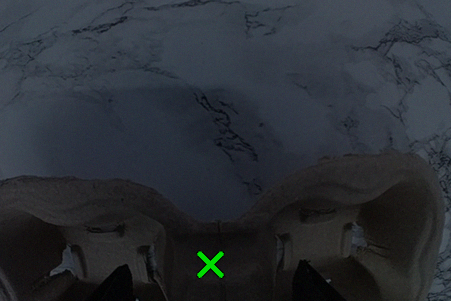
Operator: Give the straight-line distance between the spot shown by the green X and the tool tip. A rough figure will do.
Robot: 3 centimetres
